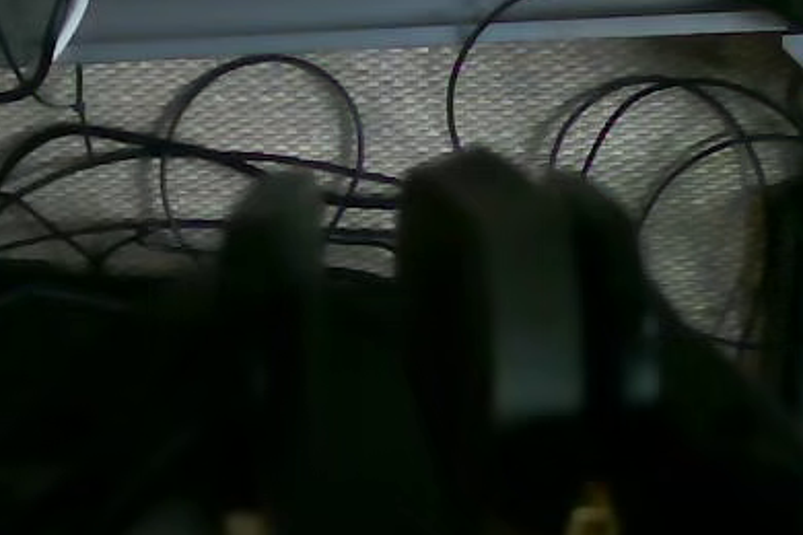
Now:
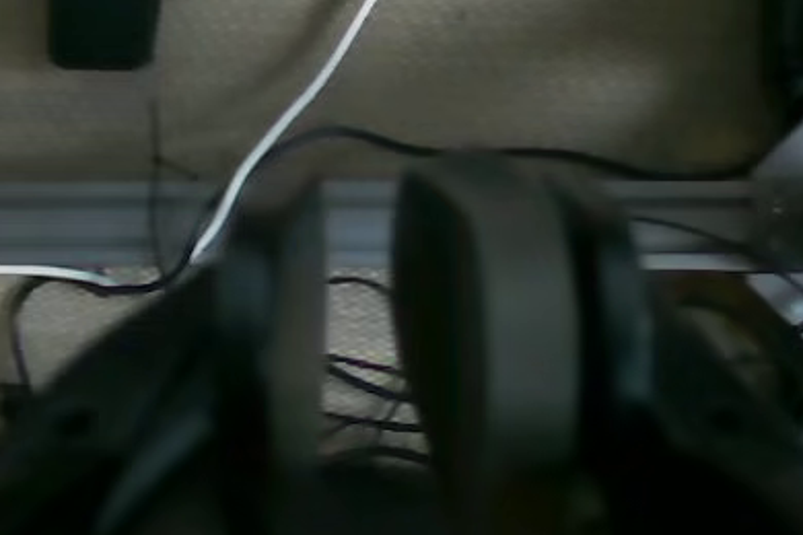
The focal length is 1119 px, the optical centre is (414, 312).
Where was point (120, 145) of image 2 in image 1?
out of view
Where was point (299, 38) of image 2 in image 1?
out of view
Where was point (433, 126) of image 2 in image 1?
out of view
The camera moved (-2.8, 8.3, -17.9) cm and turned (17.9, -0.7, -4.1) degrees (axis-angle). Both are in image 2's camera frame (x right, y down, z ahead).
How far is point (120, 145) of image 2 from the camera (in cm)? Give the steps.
In image 1: out of view, so can't triangulate
Depth by eye: about 89.9 cm
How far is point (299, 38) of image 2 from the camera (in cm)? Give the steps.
In image 1: out of view, so can't triangulate
Depth by eye: about 87.0 cm
